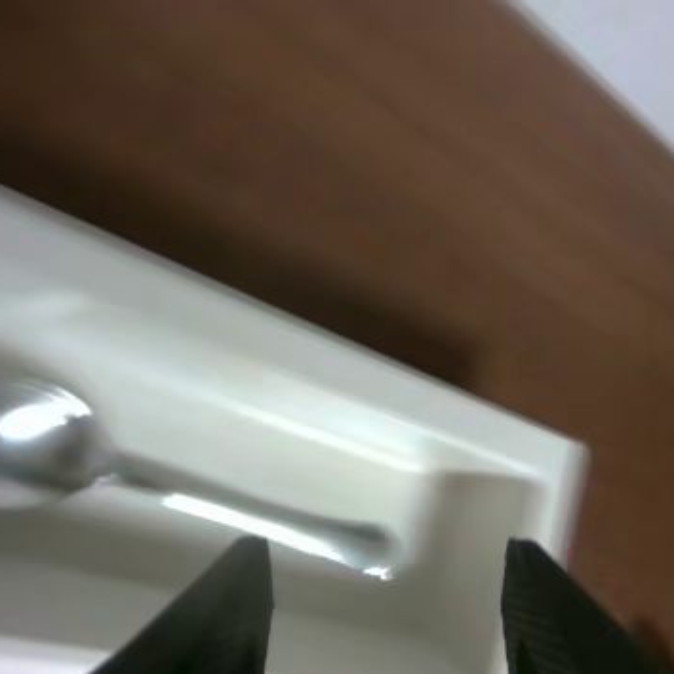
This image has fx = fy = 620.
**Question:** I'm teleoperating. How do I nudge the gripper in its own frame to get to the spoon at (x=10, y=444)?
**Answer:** left by 12.4cm, down by 4.6cm, forward by 10.0cm

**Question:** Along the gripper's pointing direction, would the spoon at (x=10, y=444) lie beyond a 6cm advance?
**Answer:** yes

